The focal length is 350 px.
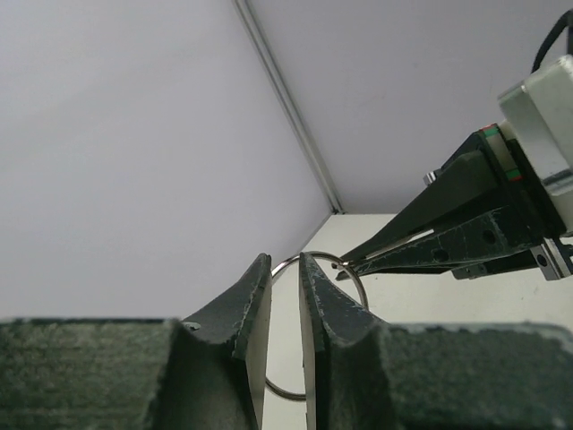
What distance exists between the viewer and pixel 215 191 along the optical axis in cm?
79.0

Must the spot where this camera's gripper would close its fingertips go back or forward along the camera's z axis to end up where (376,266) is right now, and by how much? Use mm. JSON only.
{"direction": "forward", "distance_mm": 77}

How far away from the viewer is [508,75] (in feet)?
1.950

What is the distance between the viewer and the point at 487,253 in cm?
17.3

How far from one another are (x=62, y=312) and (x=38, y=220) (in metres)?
0.157

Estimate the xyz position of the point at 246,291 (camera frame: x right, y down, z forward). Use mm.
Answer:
(-11, 21, 100)

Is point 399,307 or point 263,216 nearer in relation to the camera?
point 399,307

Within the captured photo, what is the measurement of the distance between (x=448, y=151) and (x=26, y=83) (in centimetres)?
78.5

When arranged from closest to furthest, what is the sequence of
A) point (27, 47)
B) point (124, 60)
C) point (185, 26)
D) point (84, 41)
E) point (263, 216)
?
point (27, 47)
point (84, 41)
point (124, 60)
point (185, 26)
point (263, 216)

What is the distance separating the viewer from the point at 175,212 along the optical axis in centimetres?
72.6

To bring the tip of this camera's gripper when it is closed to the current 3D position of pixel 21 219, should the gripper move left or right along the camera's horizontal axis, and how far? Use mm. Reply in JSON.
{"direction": "left", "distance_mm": 418}

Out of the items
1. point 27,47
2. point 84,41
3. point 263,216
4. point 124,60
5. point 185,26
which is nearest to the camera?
point 27,47

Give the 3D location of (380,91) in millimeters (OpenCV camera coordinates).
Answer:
(202, -273, 753)

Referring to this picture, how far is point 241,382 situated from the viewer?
60 millimetres

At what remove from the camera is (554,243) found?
0.529 ft

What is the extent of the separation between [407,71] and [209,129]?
43.1cm

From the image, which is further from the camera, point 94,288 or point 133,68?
point 133,68

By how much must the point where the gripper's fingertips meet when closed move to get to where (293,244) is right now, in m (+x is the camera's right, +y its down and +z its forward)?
(0.017, 0.051, 0.806)

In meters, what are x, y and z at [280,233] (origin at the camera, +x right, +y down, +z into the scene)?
(-0.016, 0.039, 0.923)

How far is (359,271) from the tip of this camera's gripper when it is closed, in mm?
99

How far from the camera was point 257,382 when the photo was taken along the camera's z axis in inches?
3.46

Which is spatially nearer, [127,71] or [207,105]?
[127,71]

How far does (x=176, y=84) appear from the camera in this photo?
28.67 inches

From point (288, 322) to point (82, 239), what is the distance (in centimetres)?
42.3

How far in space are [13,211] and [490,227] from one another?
0.643m

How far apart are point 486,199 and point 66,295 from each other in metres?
0.645

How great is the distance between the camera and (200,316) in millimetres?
83
